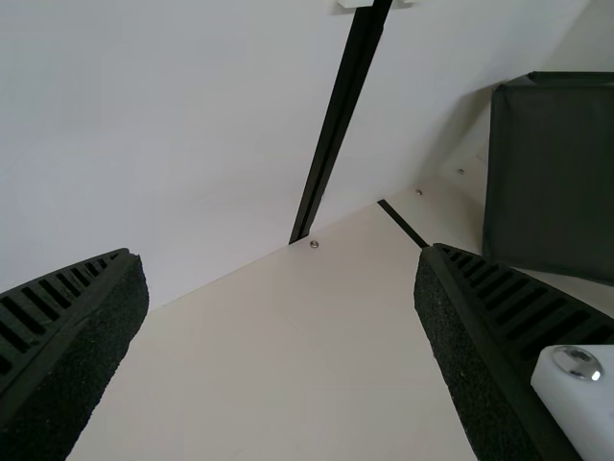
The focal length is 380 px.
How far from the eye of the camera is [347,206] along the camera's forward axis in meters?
0.614

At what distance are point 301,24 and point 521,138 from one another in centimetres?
40.2

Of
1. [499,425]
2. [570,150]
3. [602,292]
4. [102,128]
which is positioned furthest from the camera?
[602,292]

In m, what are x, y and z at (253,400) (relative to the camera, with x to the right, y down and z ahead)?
(-0.061, 0.202, 0.427)

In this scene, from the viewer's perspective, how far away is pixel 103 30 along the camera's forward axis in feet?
0.676

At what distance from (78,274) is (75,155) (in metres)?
0.191

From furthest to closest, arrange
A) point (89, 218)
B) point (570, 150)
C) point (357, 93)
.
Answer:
1. point (570, 150)
2. point (357, 93)
3. point (89, 218)

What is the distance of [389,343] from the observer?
51.1 cm

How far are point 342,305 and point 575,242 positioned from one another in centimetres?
36.3

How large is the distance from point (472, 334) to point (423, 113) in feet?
1.682

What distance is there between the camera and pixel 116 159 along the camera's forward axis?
27.3 centimetres

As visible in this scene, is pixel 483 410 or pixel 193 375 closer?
pixel 483 410

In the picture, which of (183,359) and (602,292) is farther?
(602,292)

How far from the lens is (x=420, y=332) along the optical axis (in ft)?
1.739

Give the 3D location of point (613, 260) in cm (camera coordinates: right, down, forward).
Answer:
(44.5, 5.3, 53.7)

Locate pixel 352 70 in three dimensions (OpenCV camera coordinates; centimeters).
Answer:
(4.5, -15.2, 36.9)

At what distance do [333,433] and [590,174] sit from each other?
1.582 ft

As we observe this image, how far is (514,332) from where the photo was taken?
73mm

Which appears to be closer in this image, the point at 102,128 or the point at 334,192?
the point at 102,128

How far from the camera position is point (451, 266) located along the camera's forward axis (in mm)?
94

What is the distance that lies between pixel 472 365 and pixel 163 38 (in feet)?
0.803

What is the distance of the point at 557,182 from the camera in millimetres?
536

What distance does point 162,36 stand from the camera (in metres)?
0.230
